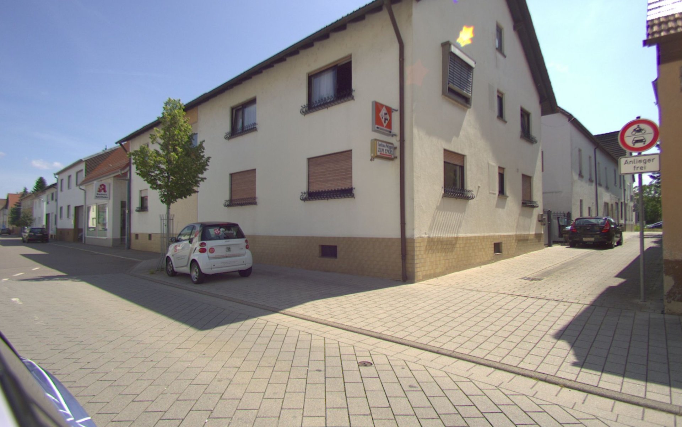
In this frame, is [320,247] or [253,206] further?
[253,206]

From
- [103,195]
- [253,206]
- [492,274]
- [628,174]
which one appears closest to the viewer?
[492,274]

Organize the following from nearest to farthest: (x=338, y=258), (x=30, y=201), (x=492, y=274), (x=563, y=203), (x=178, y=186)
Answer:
(x=492, y=274) → (x=338, y=258) → (x=178, y=186) → (x=563, y=203) → (x=30, y=201)

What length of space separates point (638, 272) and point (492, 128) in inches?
231

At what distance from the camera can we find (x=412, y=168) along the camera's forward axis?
877cm

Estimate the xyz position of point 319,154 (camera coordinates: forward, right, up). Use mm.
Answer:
(11170, -500, 1768)

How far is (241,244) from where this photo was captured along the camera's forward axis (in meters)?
9.65

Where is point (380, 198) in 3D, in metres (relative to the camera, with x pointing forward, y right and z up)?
(9.44, 1.18, 0.37)

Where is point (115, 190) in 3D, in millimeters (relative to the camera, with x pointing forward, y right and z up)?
(26165, -16283, 1550)

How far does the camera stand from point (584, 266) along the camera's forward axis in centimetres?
1043

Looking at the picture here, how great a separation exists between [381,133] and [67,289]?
8.30 meters

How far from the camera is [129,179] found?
23422 millimetres

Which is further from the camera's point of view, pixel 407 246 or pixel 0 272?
pixel 0 272

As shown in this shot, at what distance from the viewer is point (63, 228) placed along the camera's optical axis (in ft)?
125

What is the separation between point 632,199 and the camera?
38.2 m

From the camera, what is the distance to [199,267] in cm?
894

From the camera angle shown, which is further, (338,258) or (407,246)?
(338,258)

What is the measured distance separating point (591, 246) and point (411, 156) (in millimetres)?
13600

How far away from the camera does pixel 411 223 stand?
8733mm

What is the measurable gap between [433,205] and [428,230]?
0.69 metres

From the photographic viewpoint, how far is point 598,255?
13.0 m

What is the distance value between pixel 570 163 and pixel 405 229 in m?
17.0

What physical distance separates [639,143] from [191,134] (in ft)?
40.0
